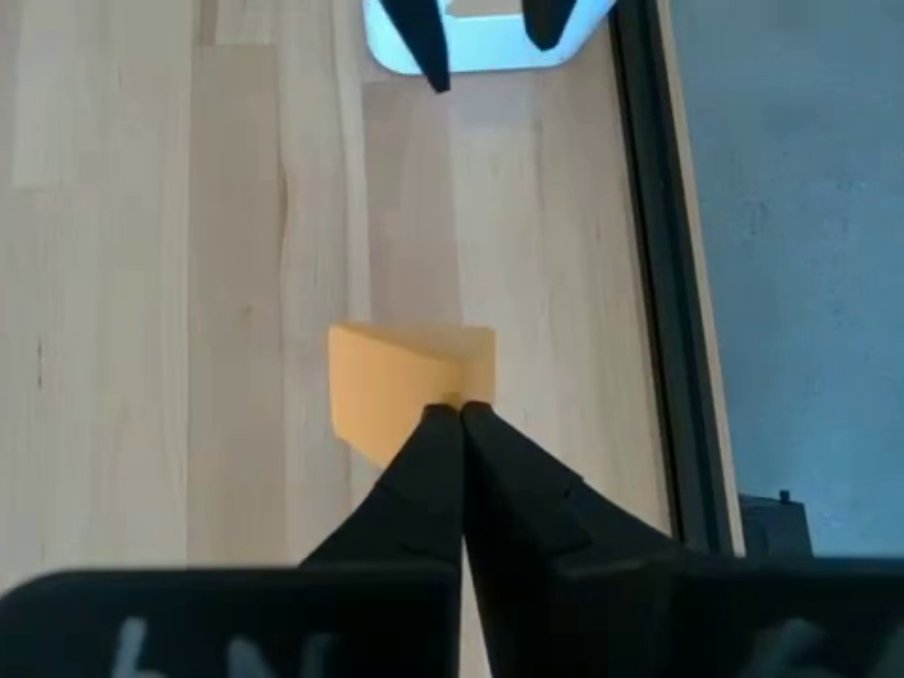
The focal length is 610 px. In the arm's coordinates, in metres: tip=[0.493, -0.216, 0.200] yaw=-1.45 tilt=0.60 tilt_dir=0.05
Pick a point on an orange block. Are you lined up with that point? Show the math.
Orange block: at (403, 368)
Where the gripper would land if lowered straight down: (395, 468)
Offset right in the picture ~ -0.007 m
Offset up in the picture ~ 0.017 m
Picture right, in the arm's axes = (cos(yaw), sin(yaw)) = (cos(-1.45), sin(-1.45)) = (0.121, -0.993)
Picture up, in the arm's axes = (-sin(yaw), cos(yaw)) = (0.993, 0.121)
Move = offset right * picture right + offset up * picture up = -0.007 * (0.121, -0.993) + 0.017 * (0.993, 0.121) = (0.016, 0.009) m
Goal = tip + move = (0.493, -0.216) + (0.016, 0.009) = (0.509, -0.207) m
Distance to move = sqrt(0.016**2 + 0.009**2) = 0.018 m
Lined up (within 0.02 m)? 0.018 < 0.02, so yes
